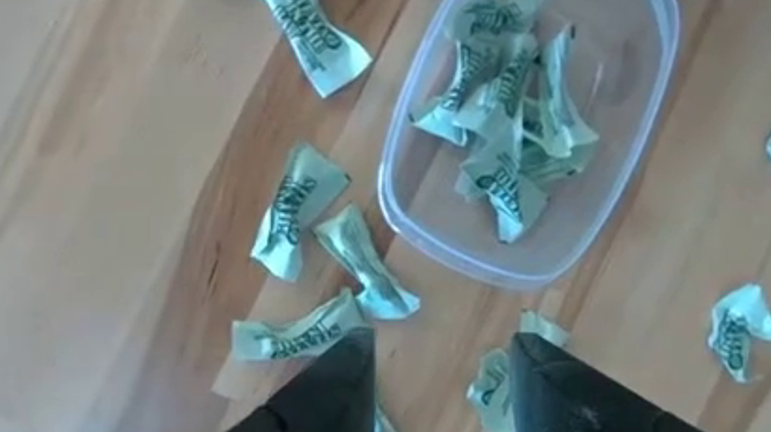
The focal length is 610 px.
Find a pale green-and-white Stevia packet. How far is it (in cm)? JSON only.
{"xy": [313, 181], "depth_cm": 27.4}
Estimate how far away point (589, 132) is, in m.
0.290
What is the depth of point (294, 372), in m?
0.282
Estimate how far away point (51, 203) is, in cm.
26.5
